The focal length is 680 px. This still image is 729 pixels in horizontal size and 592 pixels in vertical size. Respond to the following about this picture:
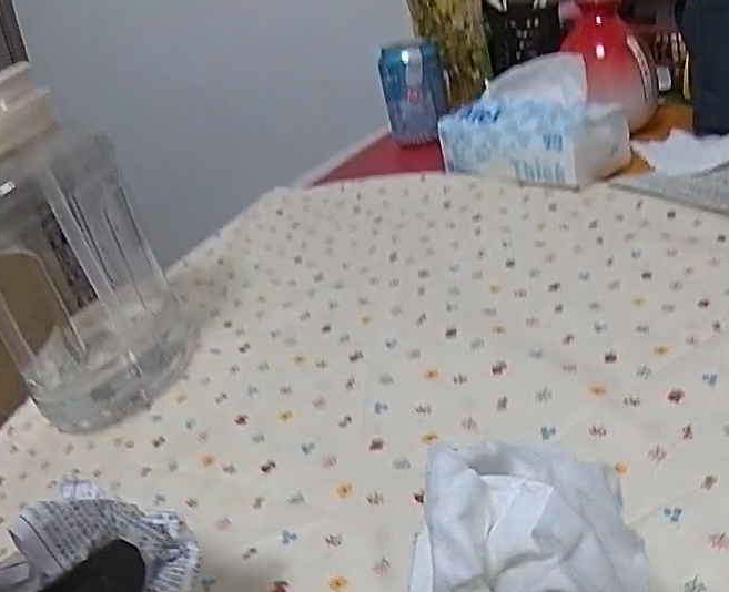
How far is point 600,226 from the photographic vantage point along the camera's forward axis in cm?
45.4

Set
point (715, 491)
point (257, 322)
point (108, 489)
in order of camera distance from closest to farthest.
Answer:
point (715, 491) → point (108, 489) → point (257, 322)

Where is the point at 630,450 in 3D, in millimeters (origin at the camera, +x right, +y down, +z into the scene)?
(112, 63, 266)

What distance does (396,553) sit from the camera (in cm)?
25.5

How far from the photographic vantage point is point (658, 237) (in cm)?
42.5

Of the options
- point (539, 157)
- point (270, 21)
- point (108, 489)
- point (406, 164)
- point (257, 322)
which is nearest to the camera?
point (108, 489)

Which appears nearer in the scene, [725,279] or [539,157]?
[725,279]

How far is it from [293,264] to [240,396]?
0.162 m

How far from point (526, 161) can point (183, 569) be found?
41.7cm

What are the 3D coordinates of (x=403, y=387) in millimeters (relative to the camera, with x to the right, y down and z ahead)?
(20, 47, 352)

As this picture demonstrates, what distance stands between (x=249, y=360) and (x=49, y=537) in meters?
0.235

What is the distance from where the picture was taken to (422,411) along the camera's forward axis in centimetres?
33.0

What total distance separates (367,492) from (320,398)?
0.085m

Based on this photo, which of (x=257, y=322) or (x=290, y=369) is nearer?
(x=290, y=369)

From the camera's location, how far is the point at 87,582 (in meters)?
0.171

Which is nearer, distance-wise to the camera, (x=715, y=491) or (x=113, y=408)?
(x=715, y=491)

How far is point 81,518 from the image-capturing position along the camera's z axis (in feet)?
0.668

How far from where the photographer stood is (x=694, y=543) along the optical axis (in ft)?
0.709

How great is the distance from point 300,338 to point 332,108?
85.8 centimetres

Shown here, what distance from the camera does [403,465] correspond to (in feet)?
0.986

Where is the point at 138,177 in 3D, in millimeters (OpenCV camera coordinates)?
(-557, -310, 1597)

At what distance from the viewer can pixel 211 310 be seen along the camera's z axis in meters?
0.509

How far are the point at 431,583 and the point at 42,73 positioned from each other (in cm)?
187.7
